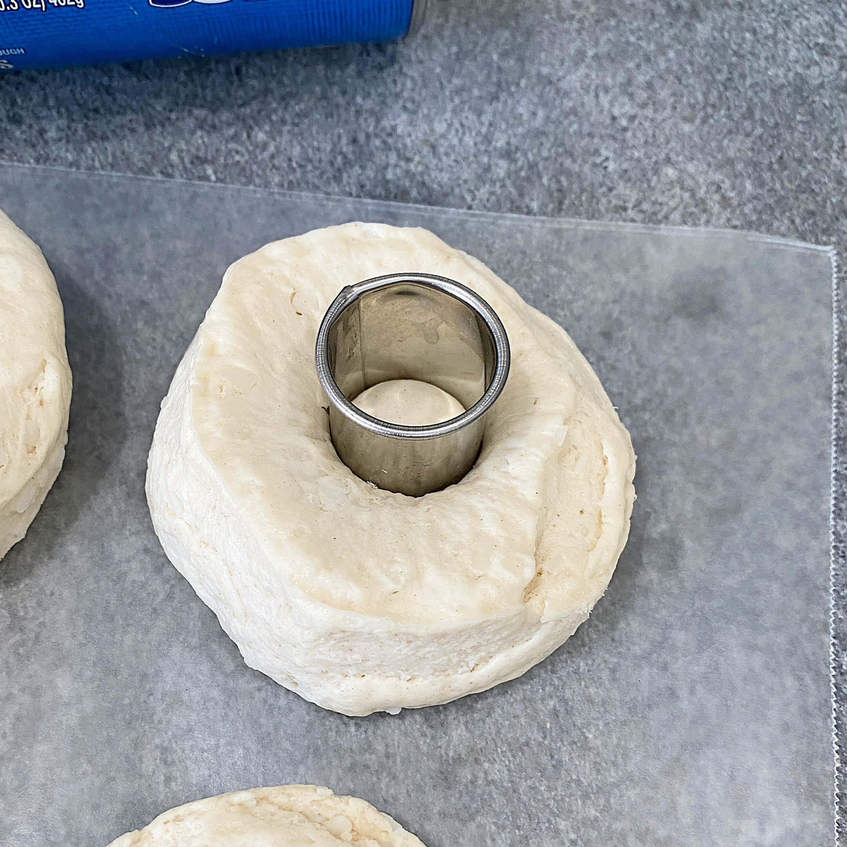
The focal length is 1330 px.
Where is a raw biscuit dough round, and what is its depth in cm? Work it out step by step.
Location: (361, 540)
Edge pixels: (179, 371), (587, 614)
Size in the image = sqrt((587 - 179)^2 + (614 - 371)^2) = 475 px
Real size ≈ 7.2 cm
Depth = focal length * real size / size in the image = 1330 * 7.2 / 475 = 20.2 cm
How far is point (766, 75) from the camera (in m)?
0.262
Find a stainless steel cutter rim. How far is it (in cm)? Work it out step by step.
Location: (444, 289)
Edge pixels: (316, 359), (508, 352)
Size in the image = sqrt((508 - 316)^2 + (359 - 352)^2) = 192 px
Real size ≈ 2.7 cm
Depth = focal length * real size / size in the image = 1330 * 2.7 / 192 = 18.7 cm
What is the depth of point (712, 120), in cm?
25.9
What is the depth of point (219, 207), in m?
0.244
